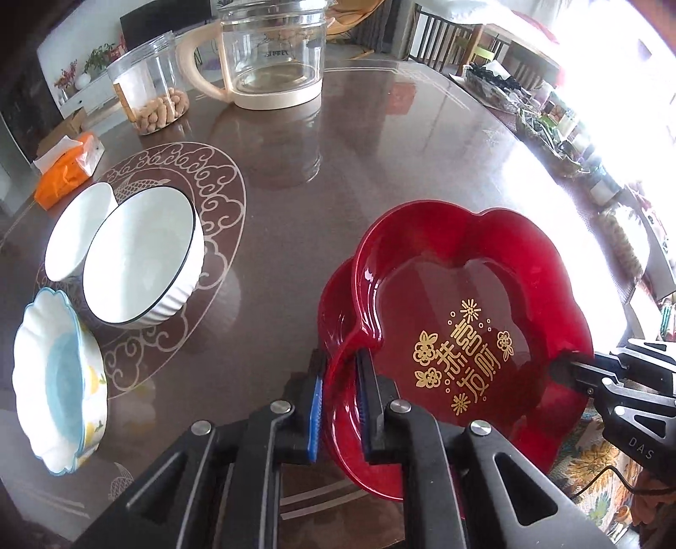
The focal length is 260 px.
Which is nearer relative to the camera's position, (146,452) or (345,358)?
(345,358)

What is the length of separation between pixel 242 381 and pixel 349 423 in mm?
94

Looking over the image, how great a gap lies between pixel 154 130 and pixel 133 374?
1.177ft

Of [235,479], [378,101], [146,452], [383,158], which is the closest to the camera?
[235,479]

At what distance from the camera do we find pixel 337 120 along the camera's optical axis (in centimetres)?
29.2

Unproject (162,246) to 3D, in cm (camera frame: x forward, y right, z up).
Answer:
(17.2, -14.5, 3.5)

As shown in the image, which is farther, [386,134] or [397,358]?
[386,134]

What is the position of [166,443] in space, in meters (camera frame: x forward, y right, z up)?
(0.145, -0.140, -0.122)

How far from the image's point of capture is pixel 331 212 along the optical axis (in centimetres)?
23.2

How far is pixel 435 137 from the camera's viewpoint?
0.983 feet

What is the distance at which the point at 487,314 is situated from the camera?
0.15m

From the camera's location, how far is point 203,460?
0.05 metres

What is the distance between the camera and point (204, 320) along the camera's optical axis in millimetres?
186

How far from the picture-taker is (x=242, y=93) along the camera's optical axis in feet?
0.90

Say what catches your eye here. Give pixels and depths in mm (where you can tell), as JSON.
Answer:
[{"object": "red flower-shaped plate", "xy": [465, 321], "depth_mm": 151}, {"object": "ribbed white bowl", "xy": [140, 262], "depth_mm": 169}, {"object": "glass kettle", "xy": [271, 51]}, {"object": "orange tissue pack", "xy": [68, 169]}, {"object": "white-and-blue scalloped plate", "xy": [55, 380]}, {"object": "smaller white bowl", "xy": [78, 237]}]

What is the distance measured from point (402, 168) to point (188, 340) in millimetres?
274

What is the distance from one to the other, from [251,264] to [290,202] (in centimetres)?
7.2

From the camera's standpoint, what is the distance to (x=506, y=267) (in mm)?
161
